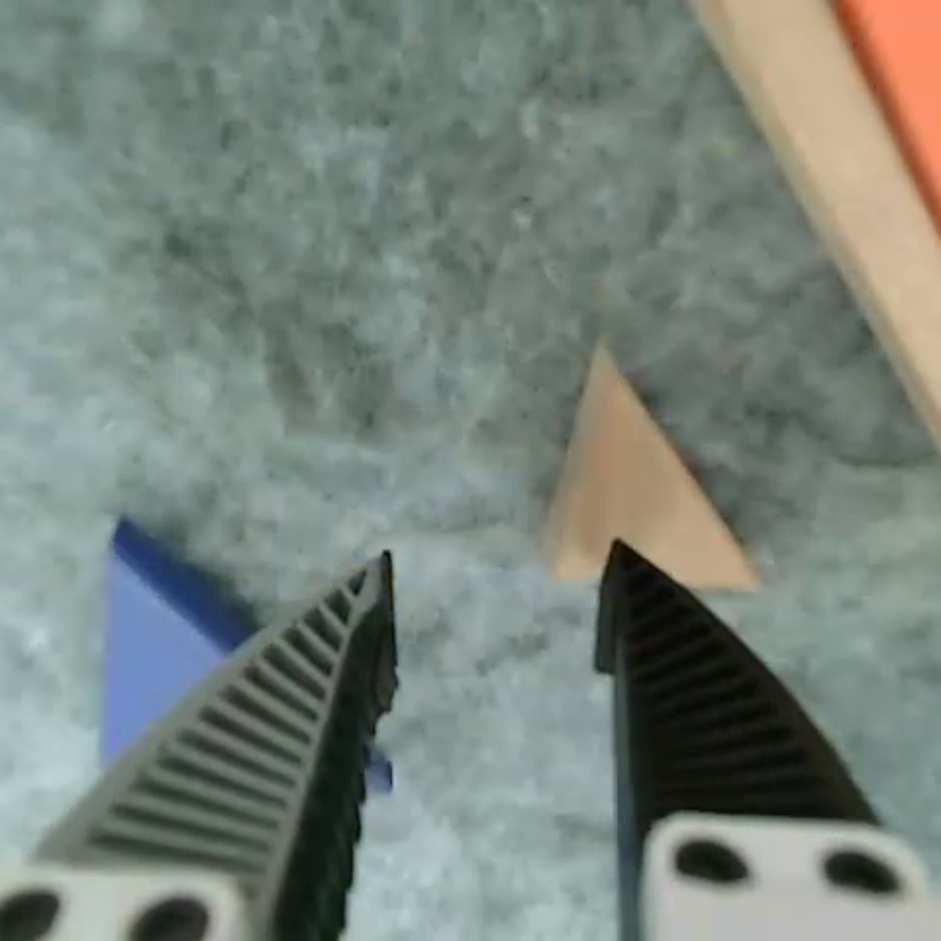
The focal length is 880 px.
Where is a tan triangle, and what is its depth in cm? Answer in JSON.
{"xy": [634, 489], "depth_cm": 13.4}
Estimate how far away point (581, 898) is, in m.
0.182
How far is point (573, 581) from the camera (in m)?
0.143
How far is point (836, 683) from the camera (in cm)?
15.8
